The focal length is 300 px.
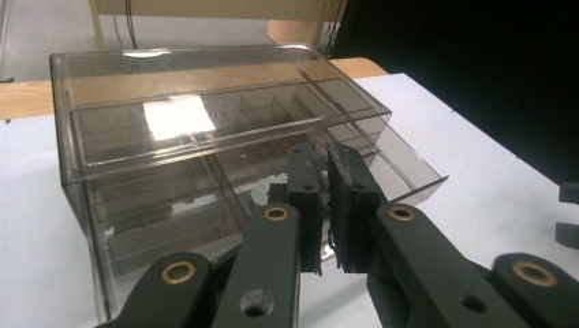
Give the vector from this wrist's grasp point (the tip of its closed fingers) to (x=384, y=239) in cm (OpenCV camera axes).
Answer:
(1.2, 1.6, -4.3)

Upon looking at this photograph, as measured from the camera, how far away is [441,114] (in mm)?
501

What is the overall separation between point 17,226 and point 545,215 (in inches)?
21.48

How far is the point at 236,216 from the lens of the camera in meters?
0.19

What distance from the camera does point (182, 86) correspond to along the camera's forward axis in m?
0.22

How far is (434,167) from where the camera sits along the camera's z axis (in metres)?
0.39

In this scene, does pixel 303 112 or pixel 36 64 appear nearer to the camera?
pixel 303 112

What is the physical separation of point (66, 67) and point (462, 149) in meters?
0.47

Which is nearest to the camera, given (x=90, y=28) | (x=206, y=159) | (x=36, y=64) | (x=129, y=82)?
(x=206, y=159)

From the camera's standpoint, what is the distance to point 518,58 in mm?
784

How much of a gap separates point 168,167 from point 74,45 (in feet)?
6.59

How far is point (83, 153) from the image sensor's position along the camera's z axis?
0.15 metres

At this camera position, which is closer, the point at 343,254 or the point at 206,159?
the point at 343,254

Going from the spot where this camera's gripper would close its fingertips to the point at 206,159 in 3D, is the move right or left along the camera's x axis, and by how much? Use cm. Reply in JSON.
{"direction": "left", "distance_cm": 6.0}

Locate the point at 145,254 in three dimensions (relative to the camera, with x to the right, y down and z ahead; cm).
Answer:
(-10.1, 6.3, 20.6)

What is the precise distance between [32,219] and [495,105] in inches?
40.64

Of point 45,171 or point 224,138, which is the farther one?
point 45,171

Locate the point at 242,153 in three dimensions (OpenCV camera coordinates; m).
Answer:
(-0.031, -0.007, 0.194)

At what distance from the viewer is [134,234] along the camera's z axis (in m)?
0.18

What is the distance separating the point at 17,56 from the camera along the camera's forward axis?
1490 mm

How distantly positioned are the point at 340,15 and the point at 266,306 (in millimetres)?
1728

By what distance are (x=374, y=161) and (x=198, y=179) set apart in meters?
0.15

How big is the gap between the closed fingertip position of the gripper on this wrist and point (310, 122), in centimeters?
11.4

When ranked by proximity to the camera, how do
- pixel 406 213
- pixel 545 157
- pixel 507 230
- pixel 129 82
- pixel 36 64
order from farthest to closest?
pixel 36 64 → pixel 545 157 → pixel 507 230 → pixel 129 82 → pixel 406 213

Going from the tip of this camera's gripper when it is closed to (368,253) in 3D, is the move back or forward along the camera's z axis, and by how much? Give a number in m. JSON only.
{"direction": "back", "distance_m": 0.028}

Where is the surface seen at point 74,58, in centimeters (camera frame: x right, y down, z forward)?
(-15.7, -7.7, 21.4)

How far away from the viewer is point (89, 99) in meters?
0.19
